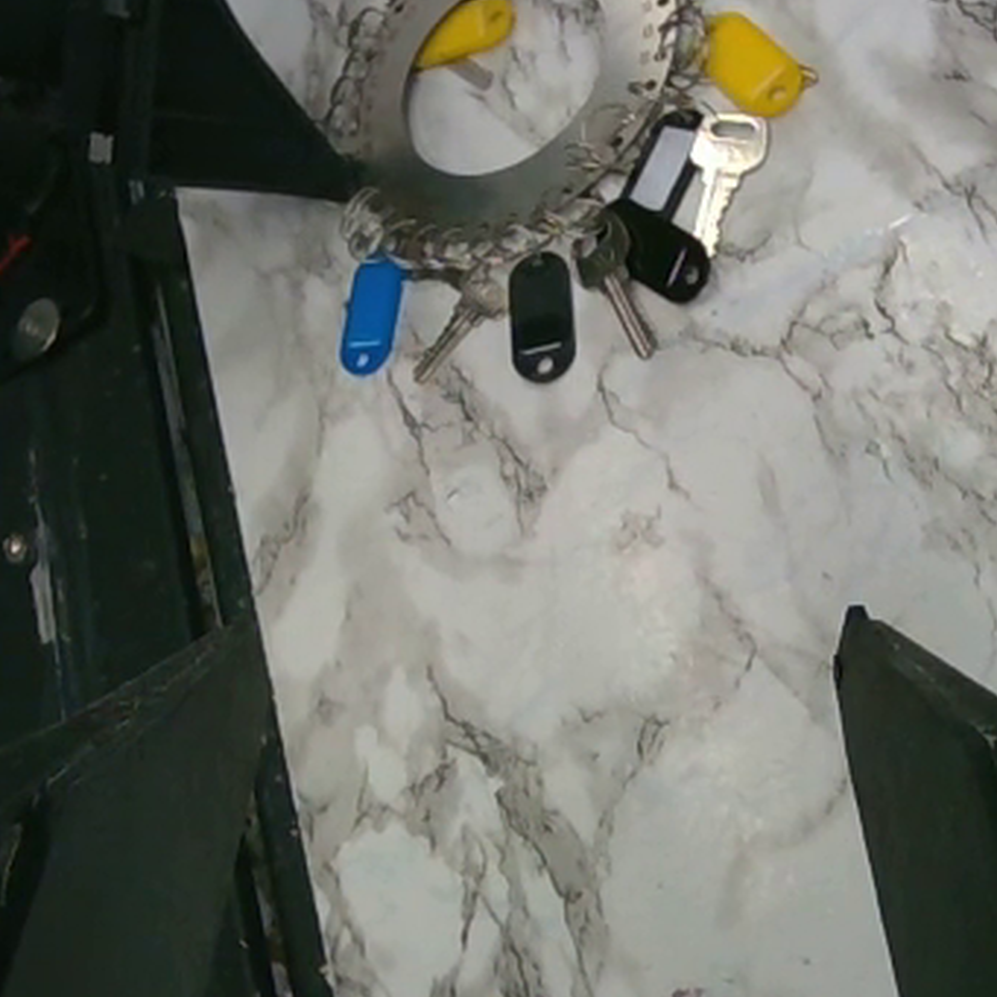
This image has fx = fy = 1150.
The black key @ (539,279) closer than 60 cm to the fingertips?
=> yes
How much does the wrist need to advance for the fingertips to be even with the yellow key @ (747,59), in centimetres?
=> 27.0 cm
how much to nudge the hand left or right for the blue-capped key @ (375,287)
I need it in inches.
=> left by 2.8 in
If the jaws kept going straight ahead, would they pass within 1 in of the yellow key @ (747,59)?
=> no
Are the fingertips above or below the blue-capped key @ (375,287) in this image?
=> below
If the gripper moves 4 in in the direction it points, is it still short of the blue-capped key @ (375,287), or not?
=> yes
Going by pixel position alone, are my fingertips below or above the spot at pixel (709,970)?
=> above
